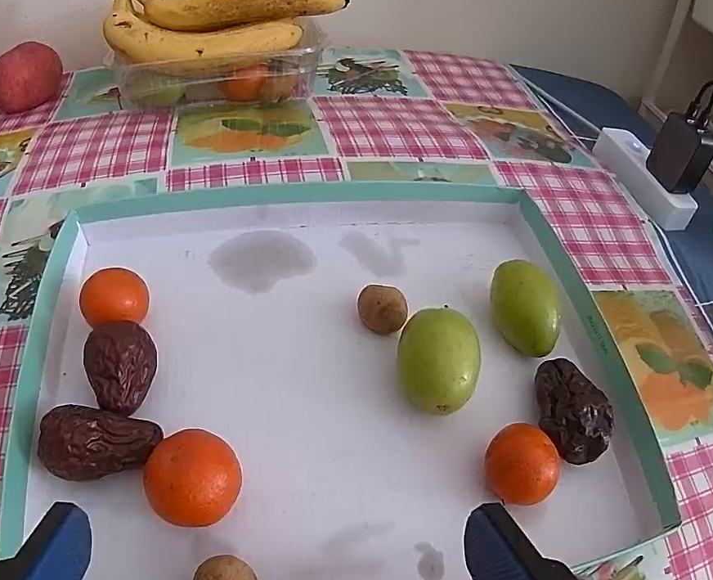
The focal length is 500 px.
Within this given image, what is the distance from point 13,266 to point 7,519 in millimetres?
185

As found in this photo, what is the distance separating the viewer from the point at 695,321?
0.319 m

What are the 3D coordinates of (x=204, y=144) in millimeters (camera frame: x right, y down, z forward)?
(-110, -114, 359)

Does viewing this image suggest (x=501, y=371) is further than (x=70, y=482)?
Yes

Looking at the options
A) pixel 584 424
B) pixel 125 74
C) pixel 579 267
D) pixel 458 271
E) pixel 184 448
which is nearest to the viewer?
pixel 184 448

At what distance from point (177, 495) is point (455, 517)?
119mm

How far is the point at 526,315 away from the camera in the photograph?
9.91 inches

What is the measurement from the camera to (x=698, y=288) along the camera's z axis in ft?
1.127

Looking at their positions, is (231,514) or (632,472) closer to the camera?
(231,514)

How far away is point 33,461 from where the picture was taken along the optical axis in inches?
6.87

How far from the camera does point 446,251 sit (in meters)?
0.315

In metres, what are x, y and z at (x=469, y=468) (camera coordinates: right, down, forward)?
(0.054, 0.080, 0.217)

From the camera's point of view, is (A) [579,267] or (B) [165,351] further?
(A) [579,267]

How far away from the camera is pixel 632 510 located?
21.1 centimetres

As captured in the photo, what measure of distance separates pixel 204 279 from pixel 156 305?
1.24 inches

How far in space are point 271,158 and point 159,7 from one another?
19.0cm

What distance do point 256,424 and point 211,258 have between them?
0.111 metres

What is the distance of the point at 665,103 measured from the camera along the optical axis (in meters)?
0.608

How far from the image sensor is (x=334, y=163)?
1.165 ft

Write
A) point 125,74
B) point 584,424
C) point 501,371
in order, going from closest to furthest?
point 584,424 < point 501,371 < point 125,74

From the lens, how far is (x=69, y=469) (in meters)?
0.168

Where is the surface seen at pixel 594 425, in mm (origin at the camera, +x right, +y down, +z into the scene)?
(112, 57, 208)

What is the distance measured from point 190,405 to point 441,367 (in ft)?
0.380
